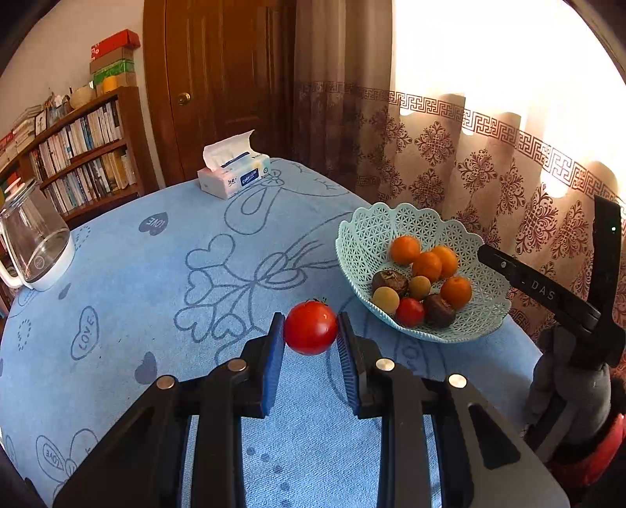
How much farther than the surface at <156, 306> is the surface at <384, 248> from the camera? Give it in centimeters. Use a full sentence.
The distance from the camera to the surface at <384, 248> minus the distance to the surface at <156, 306> comes out to 6.9 centimetres.
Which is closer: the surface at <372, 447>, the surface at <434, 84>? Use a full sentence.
In the comparison between the surface at <372, 447> and the surface at <434, 84>, the closer to the camera is the surface at <372, 447>.
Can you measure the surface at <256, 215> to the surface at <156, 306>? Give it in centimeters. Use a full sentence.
The surface at <256, 215> and the surface at <156, 306> sit about 21.0 centimetres from each other.
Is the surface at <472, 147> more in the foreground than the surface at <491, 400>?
no
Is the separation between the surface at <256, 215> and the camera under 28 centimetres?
no
